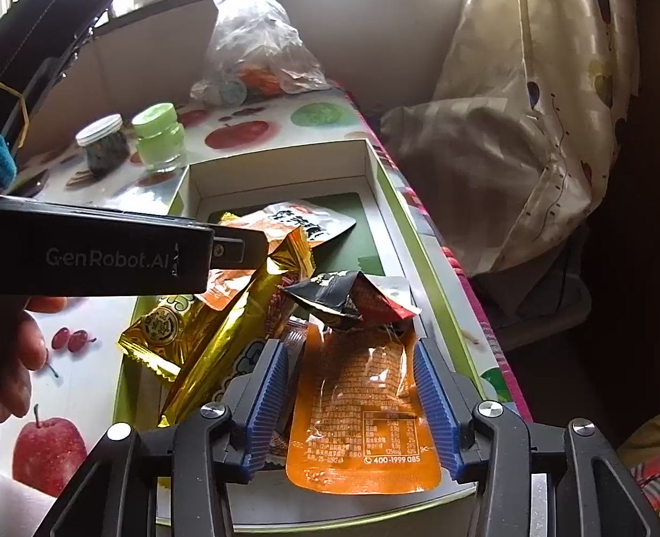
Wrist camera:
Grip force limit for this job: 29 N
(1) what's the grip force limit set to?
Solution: 29 N
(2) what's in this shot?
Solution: A two-jawed gripper is over an open green-edged box of snack packets, on a table with a fruit-print cover.
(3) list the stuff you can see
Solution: gripper, open box, shiny packets, two small jars, clear plastic bag, fruit-print table cover, curtain, fingers
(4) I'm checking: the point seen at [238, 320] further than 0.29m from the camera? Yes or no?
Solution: no
